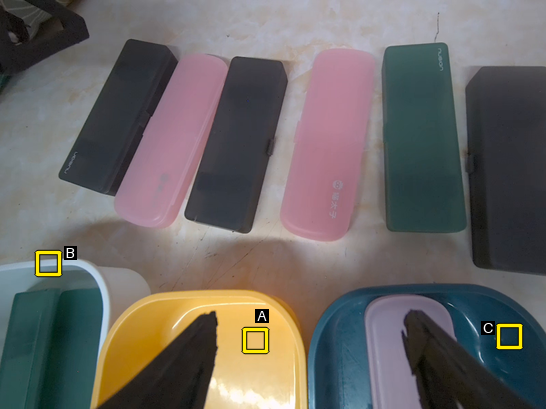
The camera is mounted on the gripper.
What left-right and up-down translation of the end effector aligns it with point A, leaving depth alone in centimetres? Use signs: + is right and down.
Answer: (-5.8, 13.3)
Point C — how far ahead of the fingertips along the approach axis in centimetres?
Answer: 5.6
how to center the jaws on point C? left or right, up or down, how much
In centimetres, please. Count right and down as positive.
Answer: (15.4, 8.0)
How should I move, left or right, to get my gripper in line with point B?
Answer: left
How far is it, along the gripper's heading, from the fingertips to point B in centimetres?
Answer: 10.1
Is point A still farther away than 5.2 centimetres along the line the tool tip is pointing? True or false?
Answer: True
